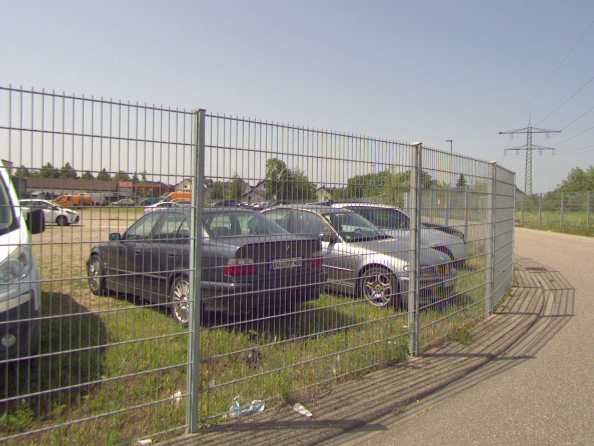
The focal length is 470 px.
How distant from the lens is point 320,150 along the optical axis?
3.75 meters

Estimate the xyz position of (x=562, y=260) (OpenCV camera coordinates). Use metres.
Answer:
(7.08, 0.97, 12.77)

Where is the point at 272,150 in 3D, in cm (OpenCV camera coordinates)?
(-19, -52, 348)

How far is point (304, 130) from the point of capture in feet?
12.1

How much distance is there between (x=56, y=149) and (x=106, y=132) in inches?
11.2

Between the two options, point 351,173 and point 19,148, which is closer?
point 19,148

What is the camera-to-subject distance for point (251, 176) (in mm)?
3345

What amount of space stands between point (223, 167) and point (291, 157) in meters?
0.60

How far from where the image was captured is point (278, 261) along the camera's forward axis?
526 cm

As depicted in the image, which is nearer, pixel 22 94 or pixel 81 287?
pixel 22 94

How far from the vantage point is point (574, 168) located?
74.7 metres

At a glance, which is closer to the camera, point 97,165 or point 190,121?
point 97,165

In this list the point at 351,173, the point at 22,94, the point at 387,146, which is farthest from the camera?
the point at 387,146

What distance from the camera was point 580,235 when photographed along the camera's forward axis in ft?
71.8

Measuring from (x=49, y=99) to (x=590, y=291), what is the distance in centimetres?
913

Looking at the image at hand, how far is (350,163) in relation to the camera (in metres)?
4.02

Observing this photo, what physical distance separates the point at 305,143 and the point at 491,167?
3.95m

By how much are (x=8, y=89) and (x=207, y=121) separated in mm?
1164

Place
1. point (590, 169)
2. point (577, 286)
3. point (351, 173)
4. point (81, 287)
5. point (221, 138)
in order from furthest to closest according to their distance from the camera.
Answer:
point (590, 169) > point (577, 286) > point (81, 287) > point (351, 173) > point (221, 138)

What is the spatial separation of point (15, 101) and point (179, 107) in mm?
915

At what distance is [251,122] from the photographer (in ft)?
10.9

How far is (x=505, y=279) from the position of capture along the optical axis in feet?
25.6

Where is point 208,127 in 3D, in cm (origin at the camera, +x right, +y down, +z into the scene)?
(-59, -62, 310)
